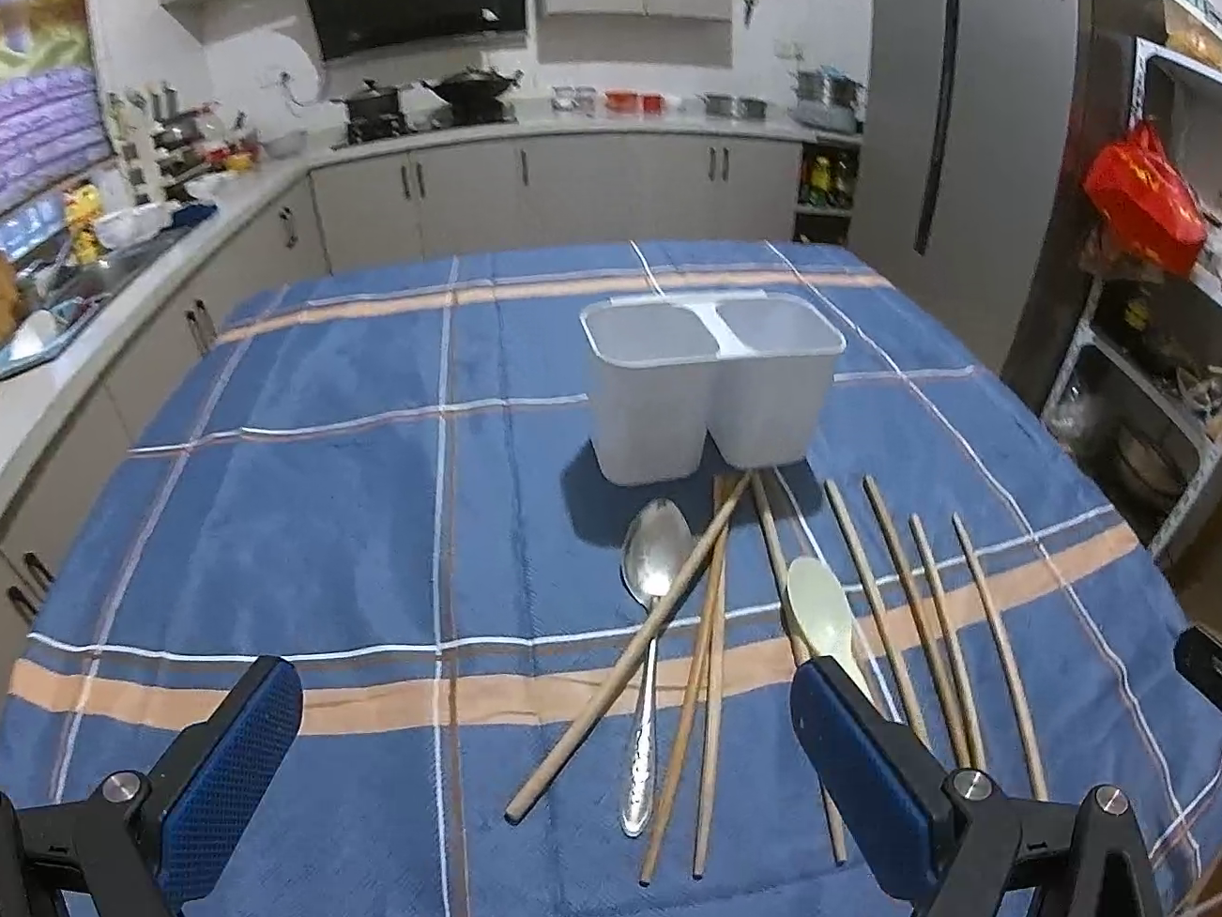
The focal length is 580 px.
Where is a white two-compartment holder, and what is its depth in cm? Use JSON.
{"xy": [737, 369], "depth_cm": 29.8}
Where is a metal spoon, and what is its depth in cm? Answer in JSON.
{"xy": [658, 542], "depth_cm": 30.4}
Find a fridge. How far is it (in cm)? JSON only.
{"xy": [976, 183], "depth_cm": 109.9}
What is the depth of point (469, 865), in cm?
19.8
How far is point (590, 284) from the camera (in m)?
0.579
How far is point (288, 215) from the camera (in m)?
1.601
